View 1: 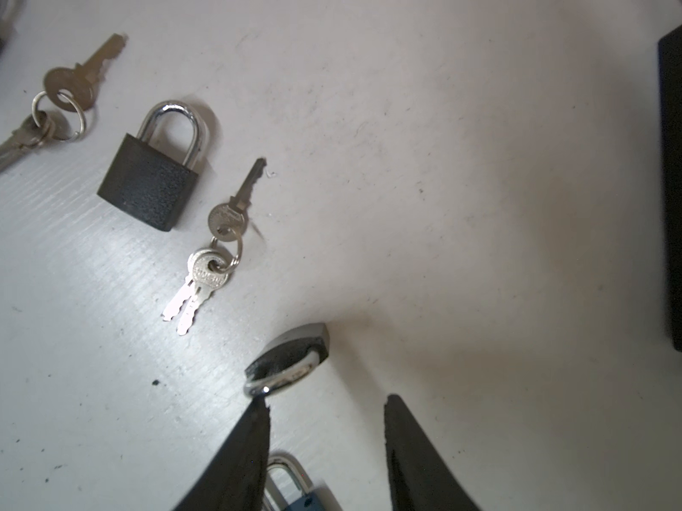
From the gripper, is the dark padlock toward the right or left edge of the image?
Left.
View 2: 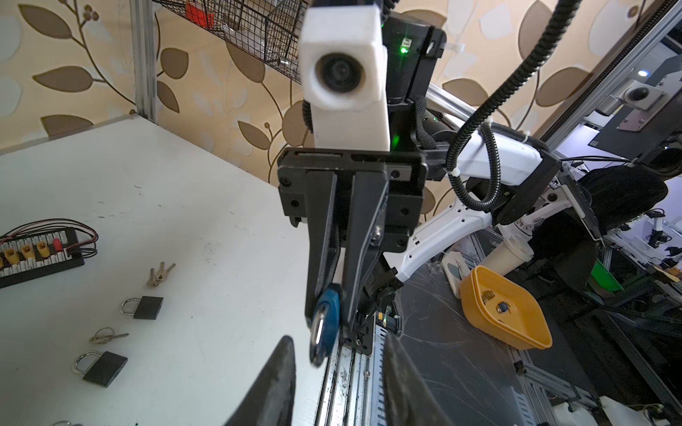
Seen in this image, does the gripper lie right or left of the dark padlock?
Right.
